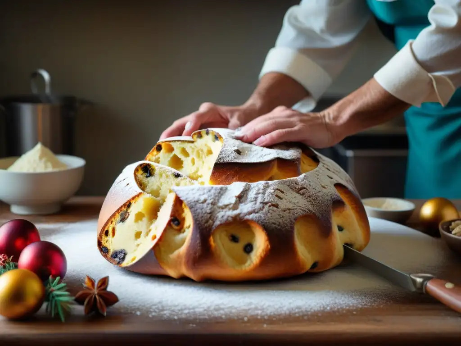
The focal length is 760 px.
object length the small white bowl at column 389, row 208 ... 8.7 centimeters
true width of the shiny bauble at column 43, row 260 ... 6.0 centimeters
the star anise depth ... 91.3 centimeters
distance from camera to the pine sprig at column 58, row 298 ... 90.3 centimeters
